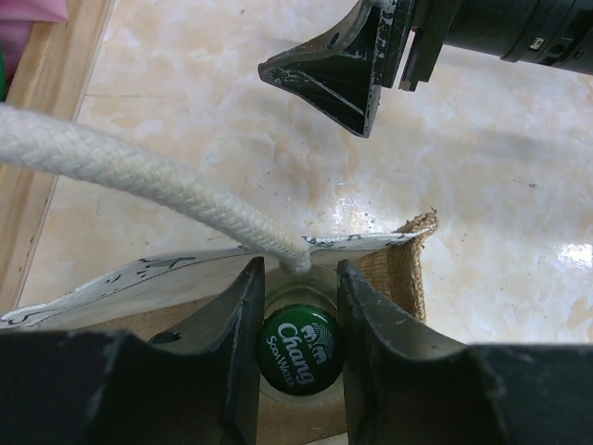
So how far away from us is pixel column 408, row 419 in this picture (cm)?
6.0 centimeters
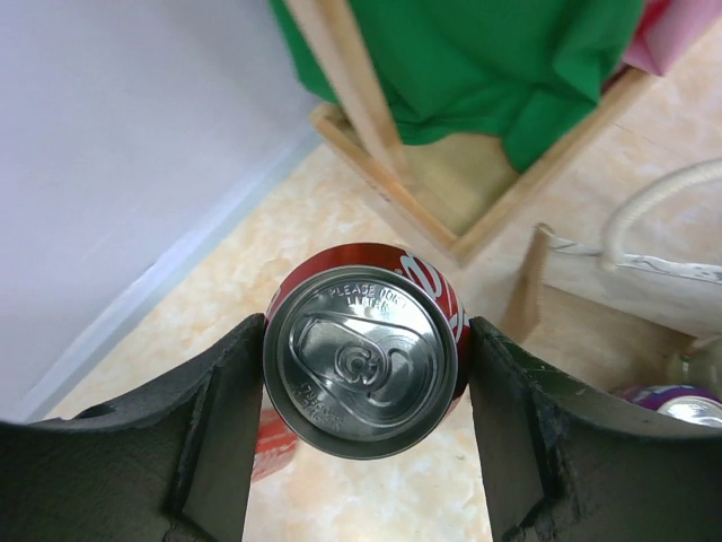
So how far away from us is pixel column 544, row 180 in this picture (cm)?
41.5 centimeters
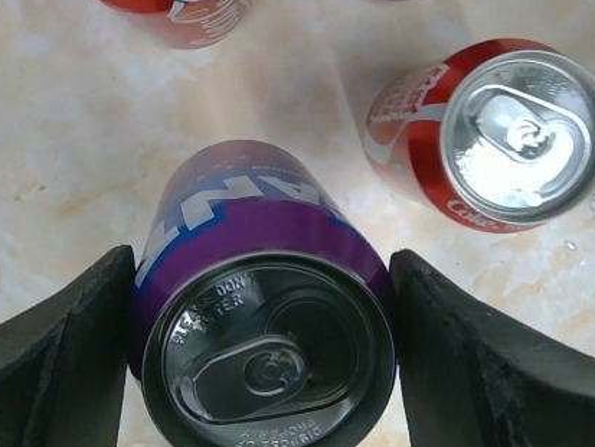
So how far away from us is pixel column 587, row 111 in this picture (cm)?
17.5 centimeters
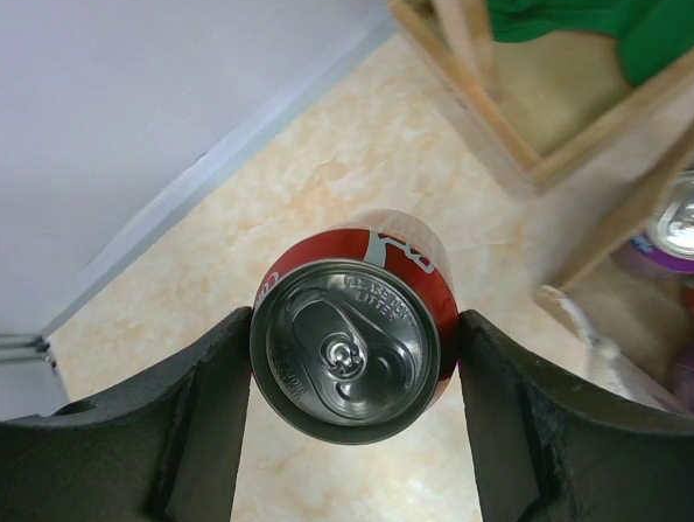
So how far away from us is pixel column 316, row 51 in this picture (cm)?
50.0 centimeters
